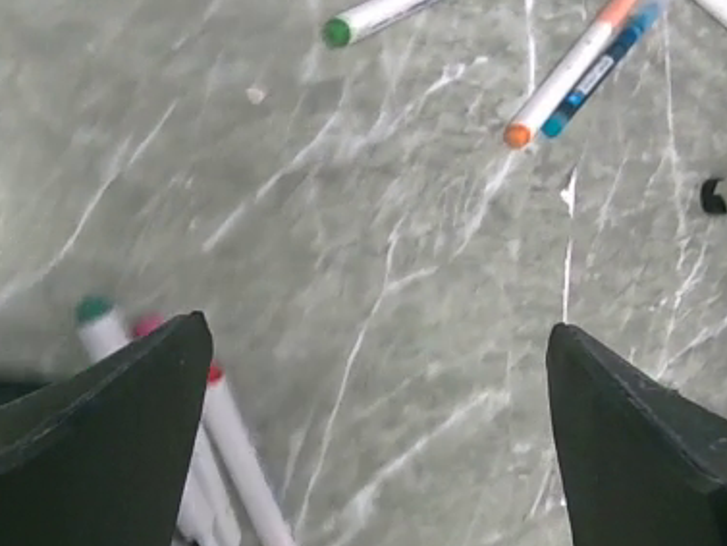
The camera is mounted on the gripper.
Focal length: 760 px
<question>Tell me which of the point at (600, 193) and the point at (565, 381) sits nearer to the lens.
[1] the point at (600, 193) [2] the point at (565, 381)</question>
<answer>2</answer>
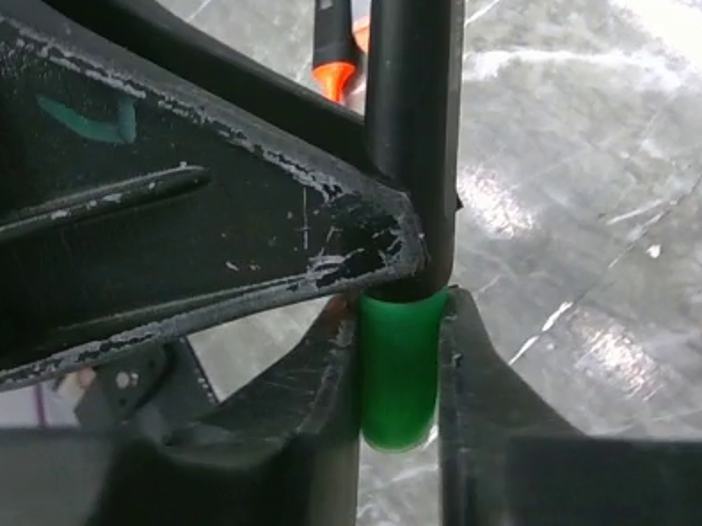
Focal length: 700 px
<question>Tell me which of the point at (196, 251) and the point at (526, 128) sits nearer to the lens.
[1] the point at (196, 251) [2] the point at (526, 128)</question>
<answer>1</answer>
